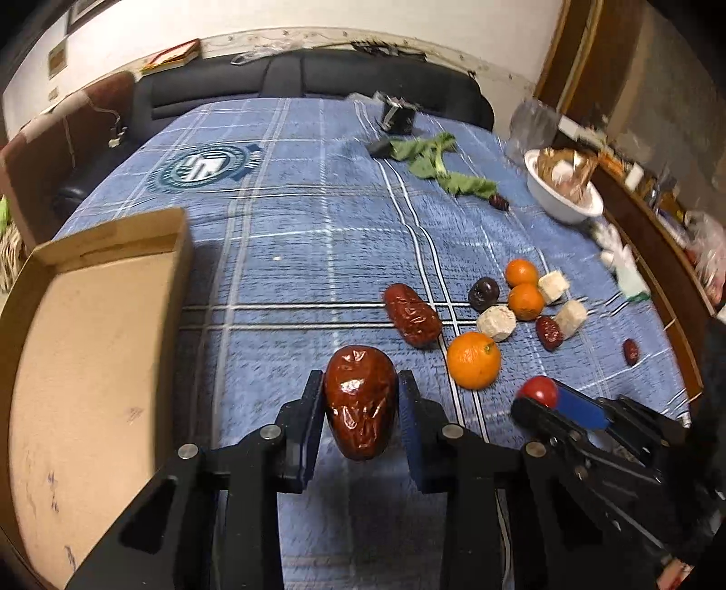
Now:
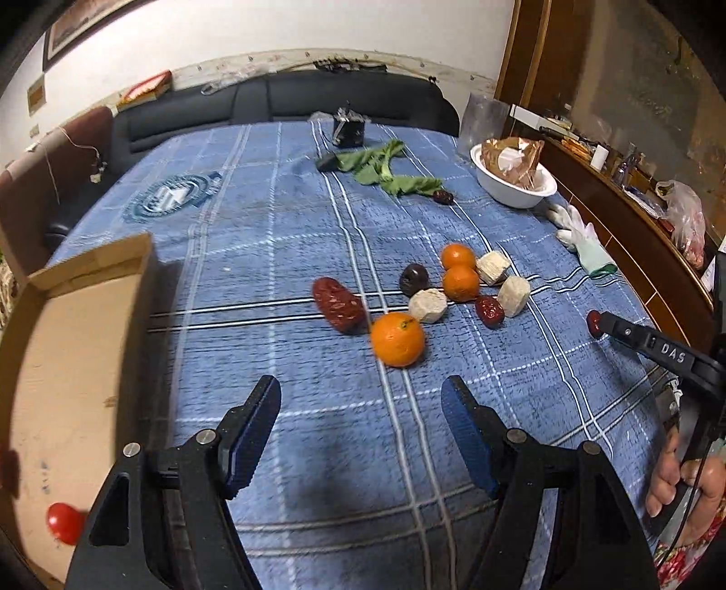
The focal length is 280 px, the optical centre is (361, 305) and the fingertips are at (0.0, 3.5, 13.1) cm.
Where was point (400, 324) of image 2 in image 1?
[484, 347]
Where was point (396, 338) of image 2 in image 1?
[479, 362]
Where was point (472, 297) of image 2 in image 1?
[534, 317]
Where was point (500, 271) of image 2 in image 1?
[560, 293]
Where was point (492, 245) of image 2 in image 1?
[548, 261]
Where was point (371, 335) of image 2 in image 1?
[446, 352]
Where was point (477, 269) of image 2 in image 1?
[539, 287]
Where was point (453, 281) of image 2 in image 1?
[520, 300]
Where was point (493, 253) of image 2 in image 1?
[555, 272]
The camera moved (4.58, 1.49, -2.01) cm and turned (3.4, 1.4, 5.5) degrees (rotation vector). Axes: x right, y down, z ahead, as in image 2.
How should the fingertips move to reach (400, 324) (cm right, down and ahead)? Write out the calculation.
Match in image 1: (484, 347)
Lens distortion: too large to triangulate
Depth ≈ 17.0 cm
Right of the camera = (x − centre x) × depth ÷ focal length = (400 − 361) × 17.0 ÷ 280 = 2.4 cm
Down from the camera = (y − centre y) × depth ÷ focal length = (324 − 305) × 17.0 ÷ 280 = 1.2 cm
From the fingertips = (right, down, depth) − fingertips = (2.4, 1.2, 17.0) − (0.0, 3.5, 13.1) = (2.4, -2.3, 3.9) cm
Would the fingertips close on that exact spot? no
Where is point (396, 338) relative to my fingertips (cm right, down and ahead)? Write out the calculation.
Match in image 1: (479, 362)
Lens distortion: too large to triangulate
Depth ≈ 16.7 cm
Right of the camera = (x − centre x) × depth ÷ focal length = (396 − 361) × 16.7 ÷ 280 = 2.1 cm
Down from the camera = (y − centre y) × depth ÷ focal length = (338 − 305) × 16.7 ÷ 280 = 2.0 cm
From the fingertips = (right, down, depth) − fingertips = (2.1, 2.0, 16.7) − (0.0, 3.5, 13.1) = (2.1, -1.5, 3.6) cm
Would the fingertips close on that exact spot? no
